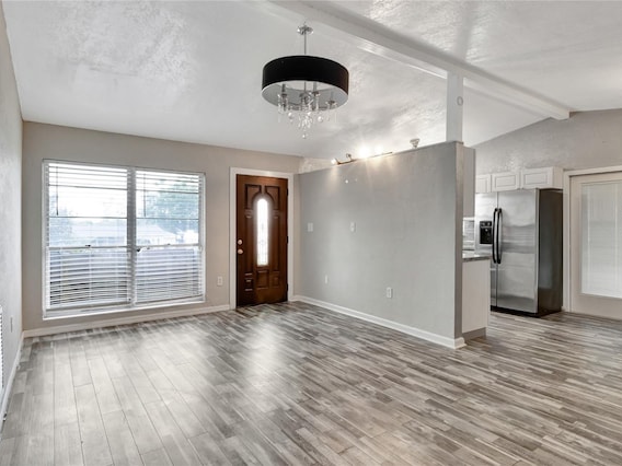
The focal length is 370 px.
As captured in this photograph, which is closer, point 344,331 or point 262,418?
point 262,418

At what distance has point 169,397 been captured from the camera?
2.89 meters

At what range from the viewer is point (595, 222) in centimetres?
551

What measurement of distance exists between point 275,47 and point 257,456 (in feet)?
10.9

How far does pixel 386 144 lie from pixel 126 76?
4.13 meters

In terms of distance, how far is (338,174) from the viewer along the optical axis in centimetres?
584

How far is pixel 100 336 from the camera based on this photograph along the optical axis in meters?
4.47

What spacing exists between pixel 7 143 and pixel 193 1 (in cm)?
183

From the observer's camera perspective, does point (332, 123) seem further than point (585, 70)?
Yes

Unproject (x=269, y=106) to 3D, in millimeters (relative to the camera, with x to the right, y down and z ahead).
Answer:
(-517, -1594, 4667)

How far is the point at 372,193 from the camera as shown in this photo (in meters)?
5.20

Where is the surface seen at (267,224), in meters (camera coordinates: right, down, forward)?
(-0.74, -0.14, 6.34)

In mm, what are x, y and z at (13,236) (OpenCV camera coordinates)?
(-2745, 35, 3437)

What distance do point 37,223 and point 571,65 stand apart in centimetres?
624

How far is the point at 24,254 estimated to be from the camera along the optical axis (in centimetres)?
438

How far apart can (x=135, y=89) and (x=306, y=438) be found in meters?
3.72

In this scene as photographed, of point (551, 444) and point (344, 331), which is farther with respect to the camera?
point (344, 331)

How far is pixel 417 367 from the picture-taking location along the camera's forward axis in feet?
11.4

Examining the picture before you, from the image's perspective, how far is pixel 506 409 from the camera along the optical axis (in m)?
2.67

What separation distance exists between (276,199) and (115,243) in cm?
259

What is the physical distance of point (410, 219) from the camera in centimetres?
462

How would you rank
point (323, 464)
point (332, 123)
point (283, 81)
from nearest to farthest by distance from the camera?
point (323, 464), point (283, 81), point (332, 123)

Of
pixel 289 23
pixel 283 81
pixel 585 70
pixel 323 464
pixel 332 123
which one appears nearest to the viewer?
pixel 323 464
